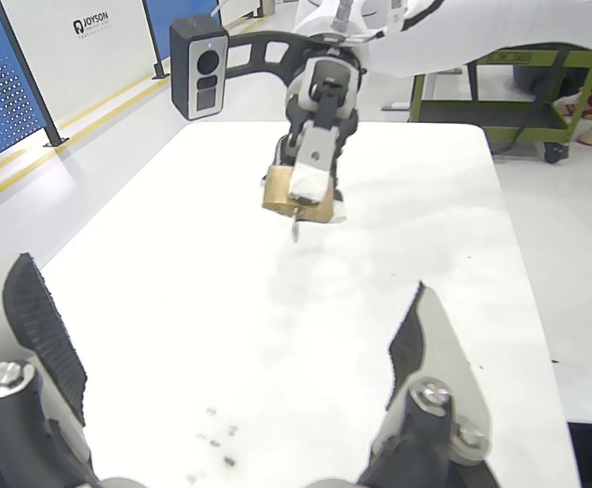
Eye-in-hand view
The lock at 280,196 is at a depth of 232 millimeters.
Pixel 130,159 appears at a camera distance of 2189 millimeters.
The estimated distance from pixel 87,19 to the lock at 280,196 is 3186 millimeters.
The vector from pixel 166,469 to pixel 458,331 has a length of 294 millimeters.
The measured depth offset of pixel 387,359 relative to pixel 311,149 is 118 millimeters.
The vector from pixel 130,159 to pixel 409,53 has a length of 2166 millimeters.
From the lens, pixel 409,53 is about 367 millimeters away.
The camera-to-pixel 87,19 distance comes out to 2535 millimeters.
